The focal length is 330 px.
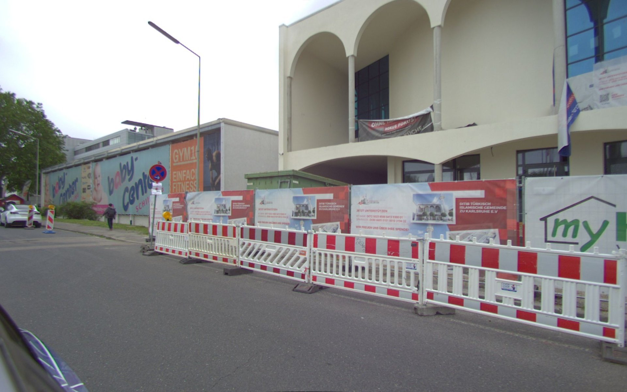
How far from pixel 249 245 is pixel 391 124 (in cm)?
895

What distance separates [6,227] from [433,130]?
90.1 ft

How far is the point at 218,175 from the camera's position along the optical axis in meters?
23.3

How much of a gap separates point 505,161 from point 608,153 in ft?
10.2

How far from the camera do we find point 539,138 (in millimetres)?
12641

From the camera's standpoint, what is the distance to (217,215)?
10970 mm

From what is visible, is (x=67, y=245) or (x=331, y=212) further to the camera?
(x=67, y=245)

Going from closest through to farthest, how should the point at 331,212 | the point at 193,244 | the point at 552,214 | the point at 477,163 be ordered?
1. the point at 552,214
2. the point at 331,212
3. the point at 193,244
4. the point at 477,163

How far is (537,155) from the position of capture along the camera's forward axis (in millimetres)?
12792

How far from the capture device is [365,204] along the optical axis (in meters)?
7.45

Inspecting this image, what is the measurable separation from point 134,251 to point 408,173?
12.4 metres

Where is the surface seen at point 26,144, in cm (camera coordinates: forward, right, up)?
(5925, -5127, 892)

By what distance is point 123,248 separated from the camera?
483 inches

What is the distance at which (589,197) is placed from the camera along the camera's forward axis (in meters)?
4.89

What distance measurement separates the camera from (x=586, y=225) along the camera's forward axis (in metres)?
4.92

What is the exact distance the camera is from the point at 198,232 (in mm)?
8435

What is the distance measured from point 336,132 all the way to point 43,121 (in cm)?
6664

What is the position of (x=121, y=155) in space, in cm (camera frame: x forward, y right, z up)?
(3484, -2001, 405)

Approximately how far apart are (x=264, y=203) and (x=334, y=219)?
8.76ft

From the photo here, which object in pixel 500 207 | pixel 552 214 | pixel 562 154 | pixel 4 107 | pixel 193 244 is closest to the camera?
pixel 552 214

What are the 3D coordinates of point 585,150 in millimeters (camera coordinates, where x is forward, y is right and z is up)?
(11786, 10023, 1565)

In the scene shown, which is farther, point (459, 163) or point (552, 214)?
point (459, 163)

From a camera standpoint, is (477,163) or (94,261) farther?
(477,163)
